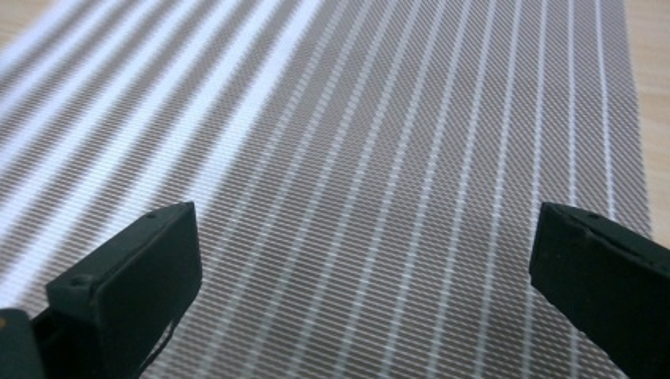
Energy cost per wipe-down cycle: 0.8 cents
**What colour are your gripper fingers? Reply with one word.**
Black

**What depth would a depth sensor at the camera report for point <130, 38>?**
That's 18.0 centimeters.

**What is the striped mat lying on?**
The striped mat is on a light wooden surface.

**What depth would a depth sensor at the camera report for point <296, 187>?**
It's roughly 13.1 centimeters from the lens.

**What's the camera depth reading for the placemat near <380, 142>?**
Roughly 13.9 centimeters from the viewpoint.

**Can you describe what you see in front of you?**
A striped woven mat lies flat on a light wooden surface, with two dark gripper fingers reaching in from the lower left and right.

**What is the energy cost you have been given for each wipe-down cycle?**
The energy cost is 0.8 cents per wipe-down cycle.

